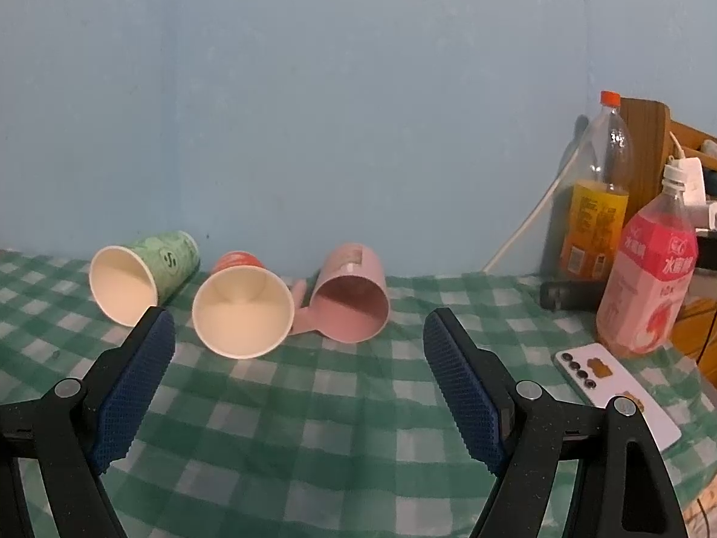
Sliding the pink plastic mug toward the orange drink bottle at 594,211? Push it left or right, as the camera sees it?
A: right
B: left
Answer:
A
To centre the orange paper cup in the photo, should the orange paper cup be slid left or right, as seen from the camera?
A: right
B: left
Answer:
A
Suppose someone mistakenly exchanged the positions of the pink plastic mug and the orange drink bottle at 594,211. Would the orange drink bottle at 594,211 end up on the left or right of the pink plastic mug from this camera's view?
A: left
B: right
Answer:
A
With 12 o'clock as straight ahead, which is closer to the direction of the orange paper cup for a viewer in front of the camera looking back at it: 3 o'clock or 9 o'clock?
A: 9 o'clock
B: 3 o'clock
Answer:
B
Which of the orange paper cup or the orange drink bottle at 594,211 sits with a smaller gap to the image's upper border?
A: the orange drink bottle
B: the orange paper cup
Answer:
A
